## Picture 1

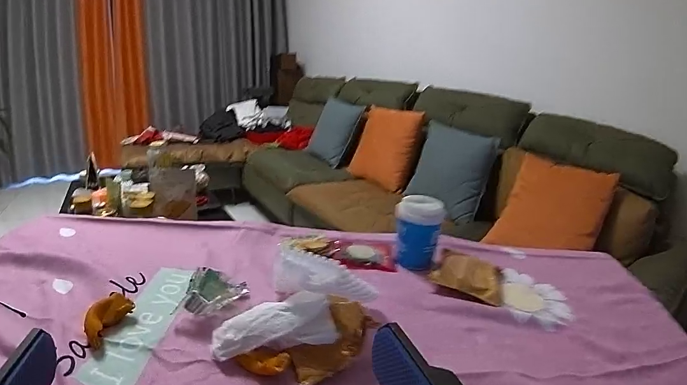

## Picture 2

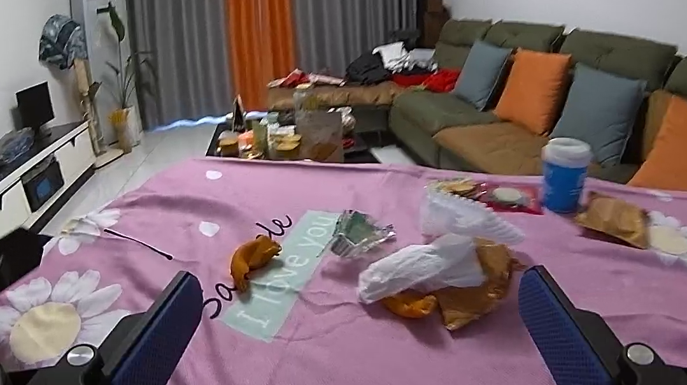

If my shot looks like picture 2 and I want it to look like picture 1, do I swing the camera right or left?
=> Right.
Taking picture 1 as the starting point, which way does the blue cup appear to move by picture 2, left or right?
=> Right.
